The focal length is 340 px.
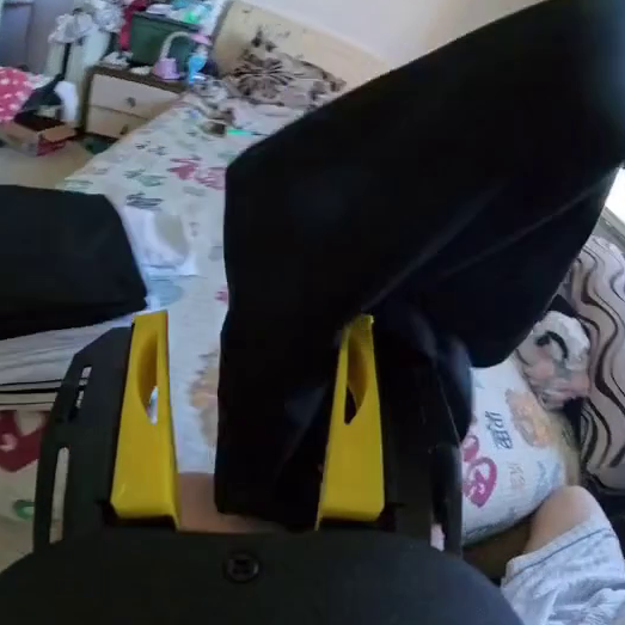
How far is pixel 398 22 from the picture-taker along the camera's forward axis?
1.735 metres

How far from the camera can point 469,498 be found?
532 millimetres

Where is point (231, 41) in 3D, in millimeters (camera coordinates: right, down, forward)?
(-443, -1724, 1654)

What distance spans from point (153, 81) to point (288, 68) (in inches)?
30.88

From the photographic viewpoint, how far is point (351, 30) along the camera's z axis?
176.5 cm

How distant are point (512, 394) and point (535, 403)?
14.6 centimetres

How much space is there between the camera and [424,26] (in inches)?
69.24

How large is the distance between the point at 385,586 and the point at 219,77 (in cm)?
218.7

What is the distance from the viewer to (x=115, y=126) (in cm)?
149.4

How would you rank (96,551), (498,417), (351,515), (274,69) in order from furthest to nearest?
(274,69), (498,417), (351,515), (96,551)

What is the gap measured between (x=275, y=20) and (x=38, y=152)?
1659mm

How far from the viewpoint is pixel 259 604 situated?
0.133ft

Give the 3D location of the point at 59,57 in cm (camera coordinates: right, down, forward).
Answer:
(-133.3, -143.0, 114.7)

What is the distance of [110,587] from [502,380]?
0.969 m

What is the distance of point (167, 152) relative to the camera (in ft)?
2.982

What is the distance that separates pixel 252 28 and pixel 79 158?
4.461 ft

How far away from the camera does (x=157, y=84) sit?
1423 mm

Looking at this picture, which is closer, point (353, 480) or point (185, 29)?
point (353, 480)

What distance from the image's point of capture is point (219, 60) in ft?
5.541

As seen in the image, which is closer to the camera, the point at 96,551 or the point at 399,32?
the point at 96,551

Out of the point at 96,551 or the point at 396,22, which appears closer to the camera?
the point at 96,551

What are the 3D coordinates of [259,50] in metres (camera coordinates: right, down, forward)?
(-0.247, -1.539, 1.590)

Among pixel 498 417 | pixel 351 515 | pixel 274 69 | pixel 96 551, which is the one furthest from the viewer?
pixel 274 69
